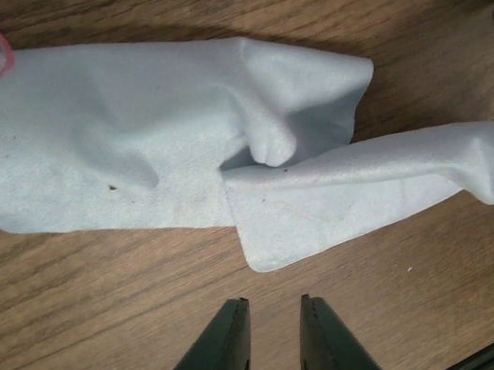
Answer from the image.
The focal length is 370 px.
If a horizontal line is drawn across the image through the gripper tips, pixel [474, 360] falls below it.
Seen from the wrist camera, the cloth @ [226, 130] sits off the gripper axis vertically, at 30 millimeters up.
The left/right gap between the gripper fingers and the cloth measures 19 millimeters left.
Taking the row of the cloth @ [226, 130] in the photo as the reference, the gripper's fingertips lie below it.
